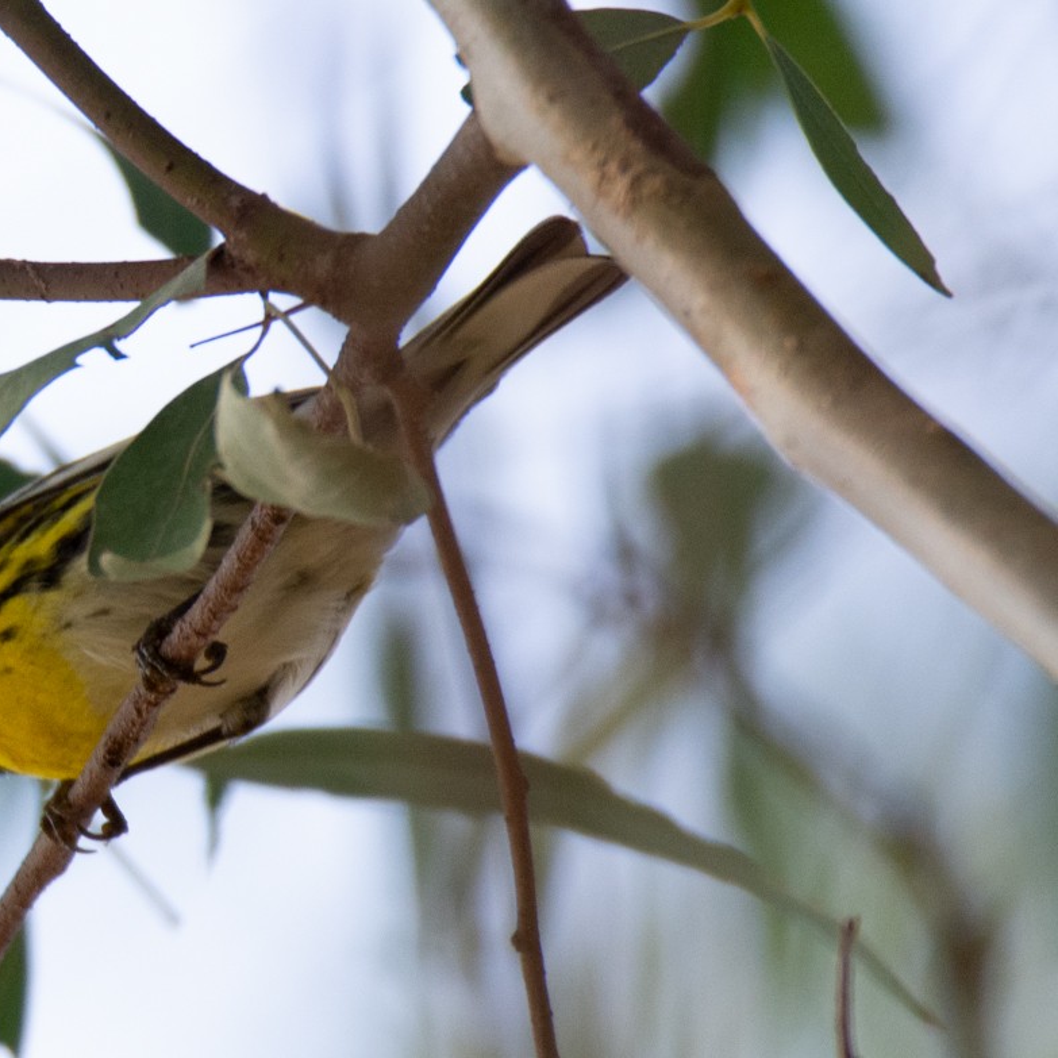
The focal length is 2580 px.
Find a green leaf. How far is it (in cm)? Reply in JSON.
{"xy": [476, 793], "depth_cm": 33.2}
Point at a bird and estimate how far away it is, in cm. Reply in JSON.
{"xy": [83, 633], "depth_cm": 34.2}
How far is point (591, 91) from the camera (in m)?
0.197
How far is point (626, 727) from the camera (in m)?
0.432
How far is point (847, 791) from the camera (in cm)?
39.3
